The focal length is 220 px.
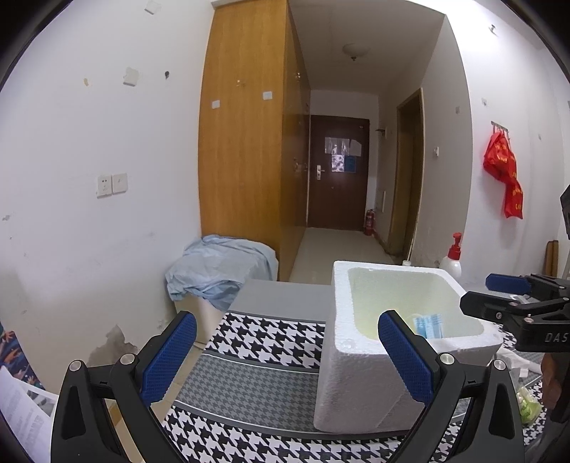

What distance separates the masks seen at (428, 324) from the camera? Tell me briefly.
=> It's about 0.21 metres away.
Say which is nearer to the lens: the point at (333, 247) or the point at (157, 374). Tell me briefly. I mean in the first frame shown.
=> The closer one is the point at (157, 374).
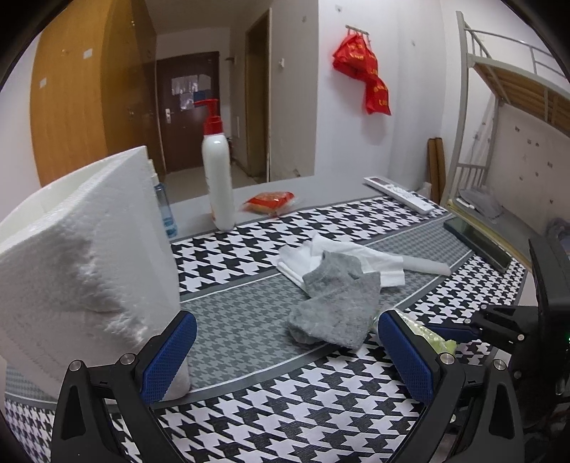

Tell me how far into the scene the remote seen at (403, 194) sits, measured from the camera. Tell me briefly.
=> About 0.42 metres.
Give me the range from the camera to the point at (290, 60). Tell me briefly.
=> It's roughly 1.18 metres from the lens.
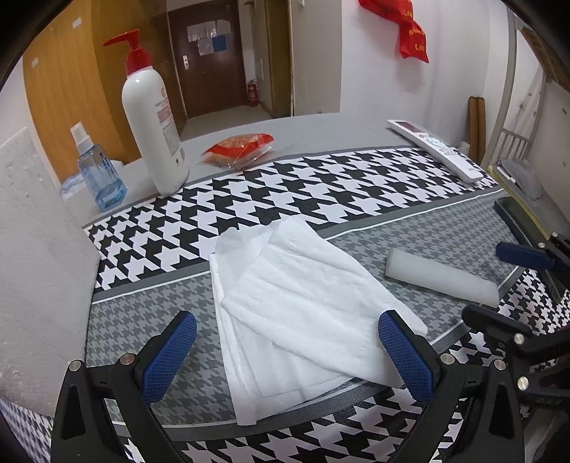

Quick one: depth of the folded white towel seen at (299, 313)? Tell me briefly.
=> Roughly 0.12 metres from the viewpoint.
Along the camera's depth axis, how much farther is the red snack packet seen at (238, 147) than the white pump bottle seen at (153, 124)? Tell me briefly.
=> by 0.07 metres
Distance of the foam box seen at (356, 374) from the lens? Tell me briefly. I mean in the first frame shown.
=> Its depth is about 0.15 metres.
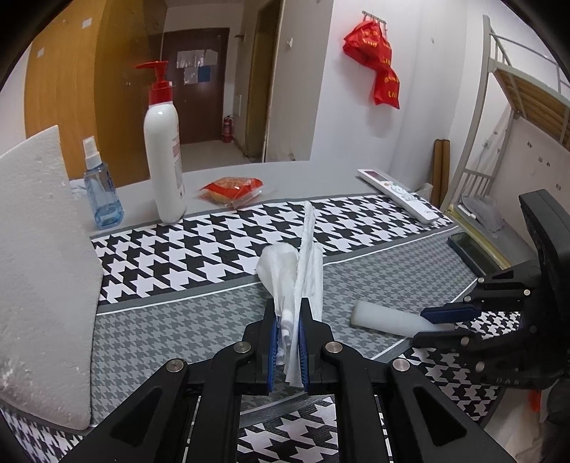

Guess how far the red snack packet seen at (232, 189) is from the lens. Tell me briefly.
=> Approximately 0.28 metres.
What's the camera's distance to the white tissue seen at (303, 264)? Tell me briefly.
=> It's 0.14 metres away.
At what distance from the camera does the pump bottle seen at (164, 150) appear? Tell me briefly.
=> It's roughly 0.19 metres from the lens.
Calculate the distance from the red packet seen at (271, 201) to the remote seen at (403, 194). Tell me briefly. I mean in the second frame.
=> Best guess: 0.29 metres.
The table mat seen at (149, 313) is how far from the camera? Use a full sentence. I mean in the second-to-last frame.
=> The camera is 0.13 metres from the table mat seen at (149, 313).
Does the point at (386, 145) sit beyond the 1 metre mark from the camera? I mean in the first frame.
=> yes
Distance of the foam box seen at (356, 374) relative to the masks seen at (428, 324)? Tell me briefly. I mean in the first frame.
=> About 0.13 metres.
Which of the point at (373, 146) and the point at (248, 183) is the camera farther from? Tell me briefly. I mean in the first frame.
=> Probably the point at (373, 146).
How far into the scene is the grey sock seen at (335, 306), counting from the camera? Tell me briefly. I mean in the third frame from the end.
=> 0.19 metres, roughly.
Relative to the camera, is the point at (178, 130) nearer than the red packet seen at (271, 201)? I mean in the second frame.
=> no
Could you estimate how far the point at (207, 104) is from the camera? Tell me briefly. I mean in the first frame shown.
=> Looks like 1.20 metres.
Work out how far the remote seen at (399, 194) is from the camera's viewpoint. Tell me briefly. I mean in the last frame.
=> Maybe 0.35 metres.
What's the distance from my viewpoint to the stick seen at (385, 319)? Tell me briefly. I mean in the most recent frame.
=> I'd estimate 0.16 metres.
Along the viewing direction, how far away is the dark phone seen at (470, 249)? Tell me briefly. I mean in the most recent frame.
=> Maybe 0.26 metres.
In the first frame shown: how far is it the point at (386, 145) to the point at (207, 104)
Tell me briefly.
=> ~2.66 metres
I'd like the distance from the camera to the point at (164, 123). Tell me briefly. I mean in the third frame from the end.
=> Around 2.68 metres.
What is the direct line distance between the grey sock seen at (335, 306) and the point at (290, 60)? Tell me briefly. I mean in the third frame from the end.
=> Somewhere around 1.74 metres.
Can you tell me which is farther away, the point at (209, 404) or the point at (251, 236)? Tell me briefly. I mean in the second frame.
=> The point at (251, 236) is more distant.
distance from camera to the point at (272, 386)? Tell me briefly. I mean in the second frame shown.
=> It's roughly 0.15 metres from the lens.
